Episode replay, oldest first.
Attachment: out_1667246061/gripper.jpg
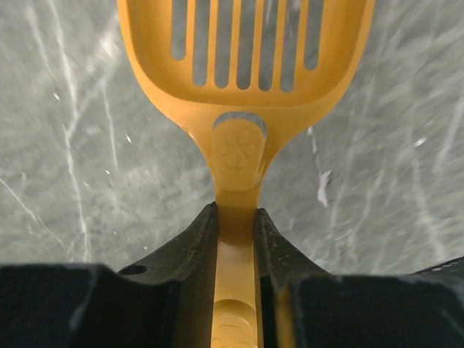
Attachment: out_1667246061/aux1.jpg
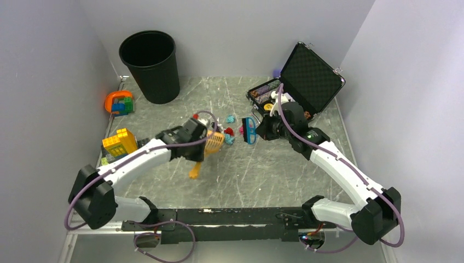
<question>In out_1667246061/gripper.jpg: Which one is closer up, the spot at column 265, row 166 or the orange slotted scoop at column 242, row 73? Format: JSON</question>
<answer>{"answer": "spot at column 265, row 166"}</answer>
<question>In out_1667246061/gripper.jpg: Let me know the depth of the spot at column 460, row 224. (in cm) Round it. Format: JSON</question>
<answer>{"answer_cm": 27}</answer>
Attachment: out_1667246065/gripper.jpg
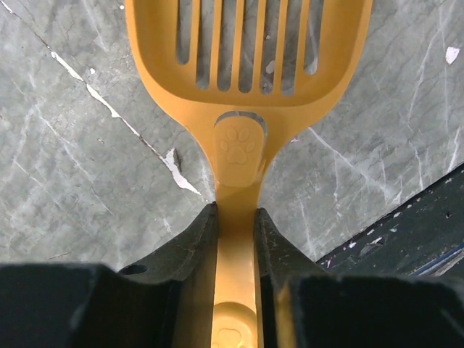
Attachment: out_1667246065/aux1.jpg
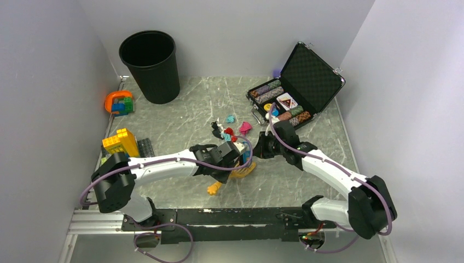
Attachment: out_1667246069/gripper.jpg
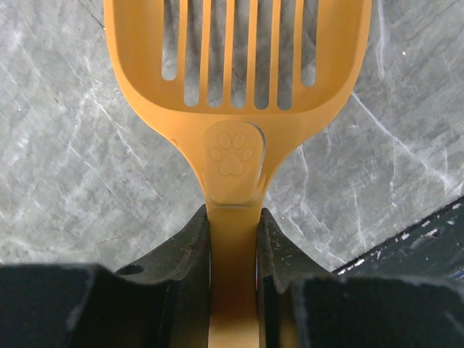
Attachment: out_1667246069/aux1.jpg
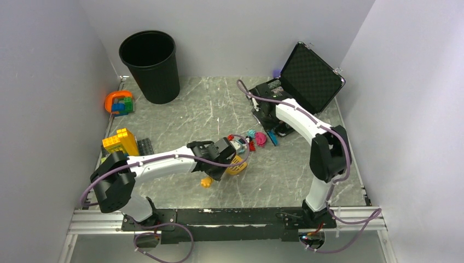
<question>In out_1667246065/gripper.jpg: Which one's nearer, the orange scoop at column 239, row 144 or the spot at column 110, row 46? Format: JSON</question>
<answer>{"answer": "orange scoop at column 239, row 144"}</answer>
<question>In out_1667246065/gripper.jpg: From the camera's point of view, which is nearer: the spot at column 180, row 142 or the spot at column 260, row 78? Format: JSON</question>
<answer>{"answer": "spot at column 260, row 78"}</answer>
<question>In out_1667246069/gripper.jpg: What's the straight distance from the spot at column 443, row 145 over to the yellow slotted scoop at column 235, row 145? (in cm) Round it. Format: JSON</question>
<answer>{"answer_cm": 15}</answer>
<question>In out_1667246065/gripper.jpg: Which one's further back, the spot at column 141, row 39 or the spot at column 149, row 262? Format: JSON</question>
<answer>{"answer": "spot at column 141, row 39"}</answer>
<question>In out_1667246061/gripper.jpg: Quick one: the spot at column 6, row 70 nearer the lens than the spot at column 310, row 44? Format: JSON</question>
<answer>{"answer": false}</answer>
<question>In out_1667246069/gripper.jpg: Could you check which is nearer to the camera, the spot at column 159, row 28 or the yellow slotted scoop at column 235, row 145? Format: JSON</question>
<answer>{"answer": "yellow slotted scoop at column 235, row 145"}</answer>
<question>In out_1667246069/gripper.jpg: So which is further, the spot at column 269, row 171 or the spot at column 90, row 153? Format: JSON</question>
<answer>{"answer": "spot at column 90, row 153"}</answer>
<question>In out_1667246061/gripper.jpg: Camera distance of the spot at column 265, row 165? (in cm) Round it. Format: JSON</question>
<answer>{"answer_cm": 13}</answer>
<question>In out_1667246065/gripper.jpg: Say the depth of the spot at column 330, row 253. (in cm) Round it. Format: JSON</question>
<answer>{"answer_cm": 23}</answer>
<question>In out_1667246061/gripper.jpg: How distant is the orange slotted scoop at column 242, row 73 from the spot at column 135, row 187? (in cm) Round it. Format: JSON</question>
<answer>{"answer_cm": 12}</answer>
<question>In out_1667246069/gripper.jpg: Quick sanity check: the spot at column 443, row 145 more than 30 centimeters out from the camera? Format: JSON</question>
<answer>{"answer": false}</answer>
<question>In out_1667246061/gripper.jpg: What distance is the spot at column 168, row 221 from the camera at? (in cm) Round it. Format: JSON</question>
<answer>{"answer_cm": 25}</answer>
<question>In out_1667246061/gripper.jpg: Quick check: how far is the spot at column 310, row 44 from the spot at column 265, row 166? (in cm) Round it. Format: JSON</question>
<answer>{"answer_cm": 7}</answer>
